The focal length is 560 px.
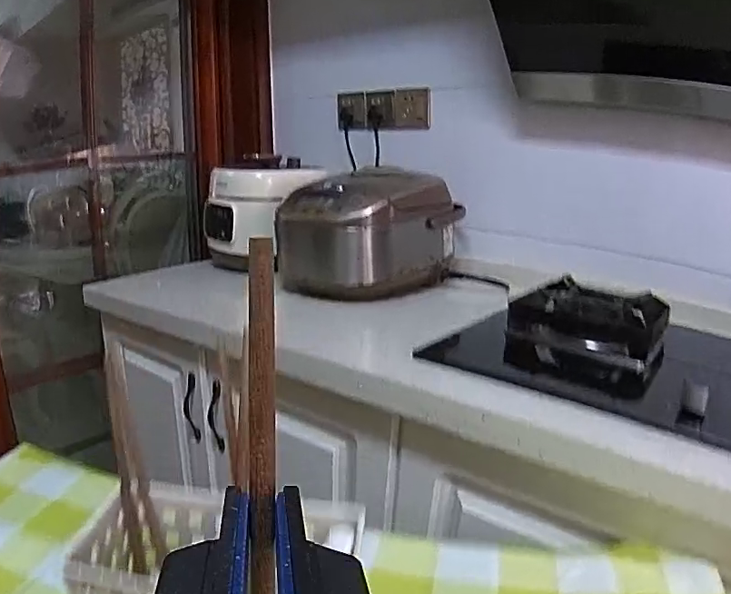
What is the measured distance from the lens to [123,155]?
4.292 ft

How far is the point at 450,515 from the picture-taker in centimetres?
63.6

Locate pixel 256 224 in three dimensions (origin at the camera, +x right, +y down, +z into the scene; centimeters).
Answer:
(-22.1, -15.1, 114.0)

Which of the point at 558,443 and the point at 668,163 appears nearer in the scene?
the point at 558,443

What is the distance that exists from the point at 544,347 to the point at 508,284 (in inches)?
15.52

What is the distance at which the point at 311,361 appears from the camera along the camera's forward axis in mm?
702

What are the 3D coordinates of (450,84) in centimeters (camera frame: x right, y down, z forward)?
(19.7, -46.0, 115.0)

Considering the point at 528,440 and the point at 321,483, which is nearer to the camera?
the point at 528,440

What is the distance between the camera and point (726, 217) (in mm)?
856

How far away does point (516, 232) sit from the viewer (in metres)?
1.132

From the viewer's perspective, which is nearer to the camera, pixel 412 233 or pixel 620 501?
pixel 620 501

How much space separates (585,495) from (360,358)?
31.7cm

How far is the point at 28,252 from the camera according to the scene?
3.673ft

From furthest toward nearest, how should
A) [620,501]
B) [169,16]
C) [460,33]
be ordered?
[169,16]
[460,33]
[620,501]

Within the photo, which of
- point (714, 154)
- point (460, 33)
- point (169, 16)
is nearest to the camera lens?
point (714, 154)

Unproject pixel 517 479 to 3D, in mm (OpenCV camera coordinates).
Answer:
(168, 188, 567)

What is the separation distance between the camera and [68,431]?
1.267 m

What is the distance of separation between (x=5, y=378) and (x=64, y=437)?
0.845 ft

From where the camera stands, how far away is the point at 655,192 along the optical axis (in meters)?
0.935

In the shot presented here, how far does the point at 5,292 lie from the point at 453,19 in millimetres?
1163

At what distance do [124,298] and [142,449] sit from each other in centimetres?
34.7

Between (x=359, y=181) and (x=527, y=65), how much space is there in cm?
38.1

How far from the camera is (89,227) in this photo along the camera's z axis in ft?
4.122
